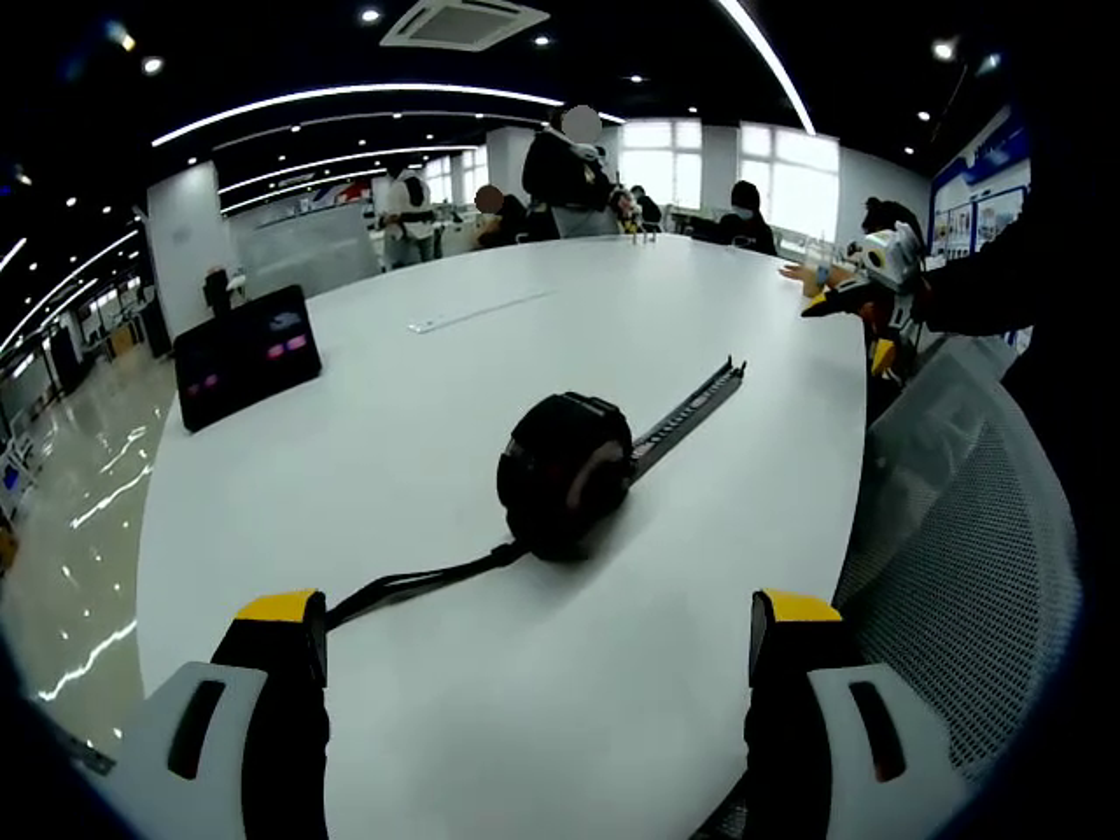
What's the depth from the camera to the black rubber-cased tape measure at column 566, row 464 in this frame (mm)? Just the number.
180

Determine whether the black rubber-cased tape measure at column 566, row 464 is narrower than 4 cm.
no

